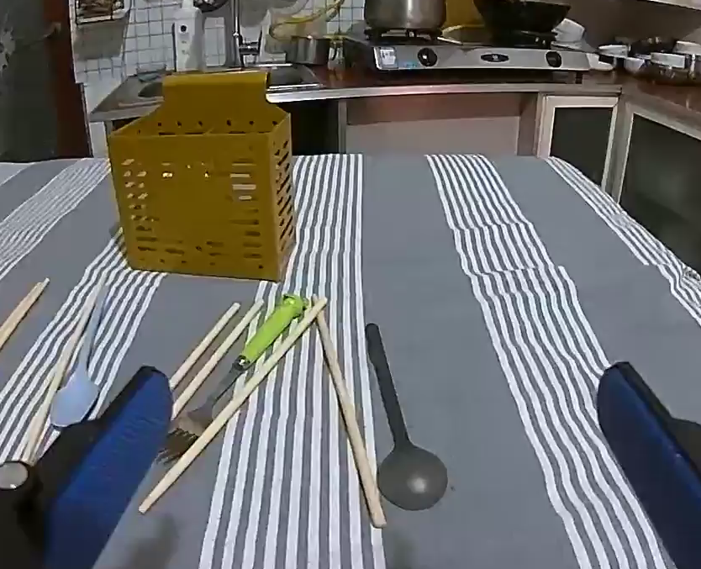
Prompt: What's the distance between the surface at column 276, row 314 and the surface at column 350, row 445?
(A) 2.9 inches
(B) 5.4 inches
Response: B

Prompt: Could you figure out which of the surface at column 350, row 445 and the surface at column 659, row 455 is farther away?
(A) the surface at column 659, row 455
(B) the surface at column 350, row 445
Response: B

Prompt: What's the camera depth reading for the surface at column 182, row 18?
(A) 56.2 inches
(B) 119.5 inches
Response: A

Prompt: How far does the surface at column 209, row 476 lie from the point of view of this shot?
(A) 10.7 inches
(B) 15.1 inches
Response: A

Prompt: Does the surface at column 276, row 314 fall at a range of less than 7.6 inches from the camera?
(A) No
(B) Yes
Response: A

Prompt: Is distance camera to the surface at column 212, row 243 smaller than 9 inches?
(A) Yes
(B) No
Response: B

